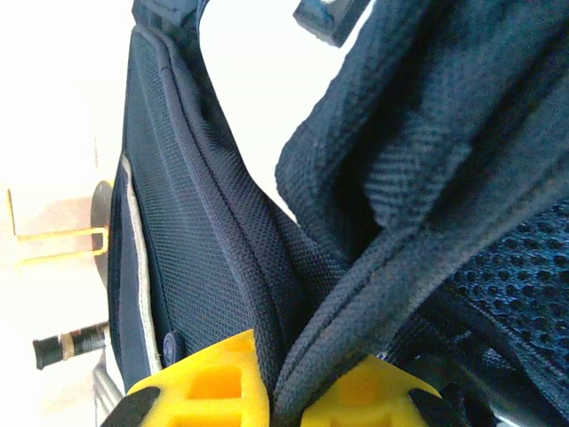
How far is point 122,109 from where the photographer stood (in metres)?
0.429

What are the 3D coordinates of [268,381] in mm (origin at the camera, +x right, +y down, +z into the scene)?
(-3, 32, 67)

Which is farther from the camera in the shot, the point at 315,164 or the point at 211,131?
the point at 211,131

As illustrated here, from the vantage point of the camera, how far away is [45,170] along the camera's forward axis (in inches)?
21.44

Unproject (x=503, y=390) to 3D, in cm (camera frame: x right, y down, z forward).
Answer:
(5.6, 4.5, 8.9)

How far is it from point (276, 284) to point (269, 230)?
0.017 metres

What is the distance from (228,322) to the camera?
124mm

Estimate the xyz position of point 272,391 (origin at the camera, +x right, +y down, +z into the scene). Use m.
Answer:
(-0.002, 0.035, 0.069)

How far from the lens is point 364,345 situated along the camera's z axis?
0.061m

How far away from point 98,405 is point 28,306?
227 mm

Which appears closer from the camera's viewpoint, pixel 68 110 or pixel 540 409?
pixel 540 409

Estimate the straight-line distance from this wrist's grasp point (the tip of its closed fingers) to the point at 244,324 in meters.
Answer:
0.026

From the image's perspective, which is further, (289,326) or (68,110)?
(68,110)

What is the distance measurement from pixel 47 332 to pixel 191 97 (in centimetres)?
60.9

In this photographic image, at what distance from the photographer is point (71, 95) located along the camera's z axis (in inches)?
21.74

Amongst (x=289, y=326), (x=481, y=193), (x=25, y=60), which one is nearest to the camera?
(x=481, y=193)

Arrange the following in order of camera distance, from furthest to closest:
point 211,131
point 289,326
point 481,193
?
point 211,131 > point 289,326 > point 481,193

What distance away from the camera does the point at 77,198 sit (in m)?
0.583

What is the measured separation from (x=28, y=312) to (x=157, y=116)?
565 millimetres

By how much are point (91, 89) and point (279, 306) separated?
619 millimetres

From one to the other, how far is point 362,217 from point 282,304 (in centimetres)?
3.3

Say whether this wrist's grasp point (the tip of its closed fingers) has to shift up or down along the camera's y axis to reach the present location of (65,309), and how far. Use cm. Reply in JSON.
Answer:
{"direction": "down", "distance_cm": 12.1}

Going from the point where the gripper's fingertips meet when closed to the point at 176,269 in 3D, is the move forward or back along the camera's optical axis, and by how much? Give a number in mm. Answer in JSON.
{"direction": "forward", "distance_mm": 64}

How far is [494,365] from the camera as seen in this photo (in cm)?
9.3

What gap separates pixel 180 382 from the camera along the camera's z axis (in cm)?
6.6

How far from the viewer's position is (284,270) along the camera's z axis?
95mm

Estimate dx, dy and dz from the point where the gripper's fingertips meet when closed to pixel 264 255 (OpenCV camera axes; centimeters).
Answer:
(-0.6, -2.5, 0.4)
